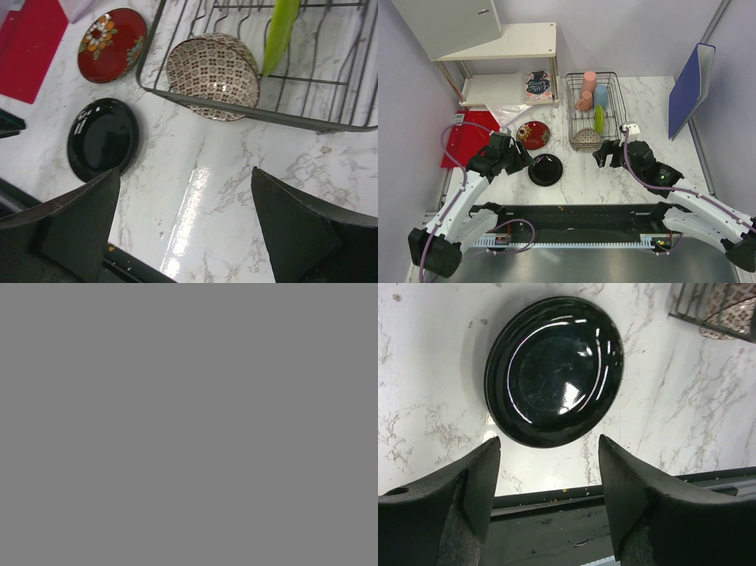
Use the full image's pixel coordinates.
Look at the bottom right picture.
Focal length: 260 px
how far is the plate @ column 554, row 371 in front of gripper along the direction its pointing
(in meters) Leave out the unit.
0.109
